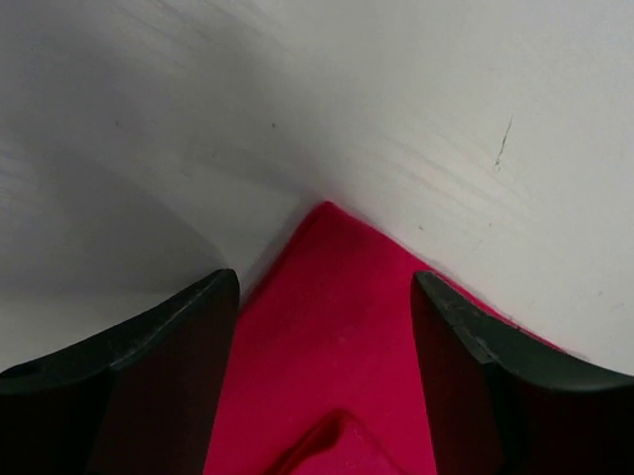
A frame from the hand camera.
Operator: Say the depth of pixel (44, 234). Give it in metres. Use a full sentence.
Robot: From the viewpoint of this photo, pixel (44, 234) is 0.125 meters away.
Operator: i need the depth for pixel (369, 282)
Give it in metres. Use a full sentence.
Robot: The photo places pixel (369, 282) at a depth of 0.176 meters.
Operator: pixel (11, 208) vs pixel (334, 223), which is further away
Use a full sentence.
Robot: Between pixel (11, 208) and pixel (334, 223), the greater distance from the camera belongs to pixel (334, 223).
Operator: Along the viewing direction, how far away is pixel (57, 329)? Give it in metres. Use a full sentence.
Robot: The distance between the camera and pixel (57, 329) comes out to 0.138 meters.
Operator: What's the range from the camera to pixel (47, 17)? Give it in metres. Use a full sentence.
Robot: Judging by eye, pixel (47, 17) is 0.104 meters from the camera.
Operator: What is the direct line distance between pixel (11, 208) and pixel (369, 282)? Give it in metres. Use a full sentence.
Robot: A string stretched from pixel (11, 208) to pixel (369, 282) would measure 0.110 meters.
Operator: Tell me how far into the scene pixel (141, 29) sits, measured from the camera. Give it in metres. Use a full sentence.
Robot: Pixel (141, 29) sits 0.111 meters from the camera.
